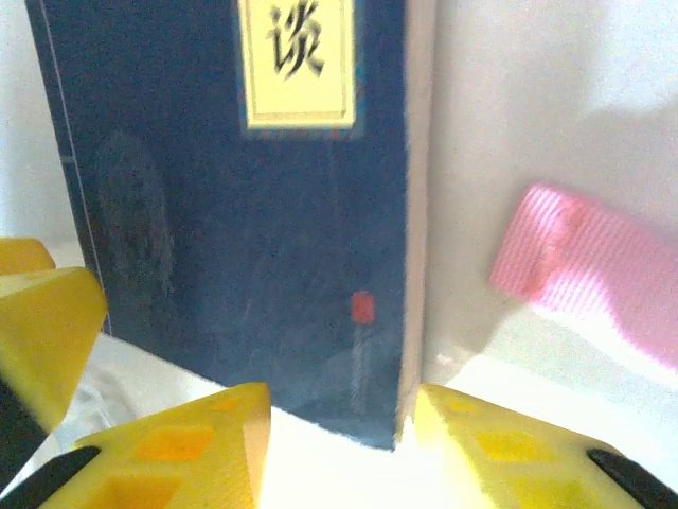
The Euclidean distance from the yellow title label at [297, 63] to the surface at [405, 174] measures 3 cm.
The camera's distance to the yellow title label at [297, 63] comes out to 9 cm.
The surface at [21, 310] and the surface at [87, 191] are 6 cm apart.
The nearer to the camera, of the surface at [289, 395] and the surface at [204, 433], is the surface at [204, 433].
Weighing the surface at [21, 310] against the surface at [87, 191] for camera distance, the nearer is the surface at [21, 310].
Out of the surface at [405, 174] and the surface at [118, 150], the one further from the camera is the surface at [118, 150].
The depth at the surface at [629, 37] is 7 cm.
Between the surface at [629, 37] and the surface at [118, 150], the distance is 13 cm.
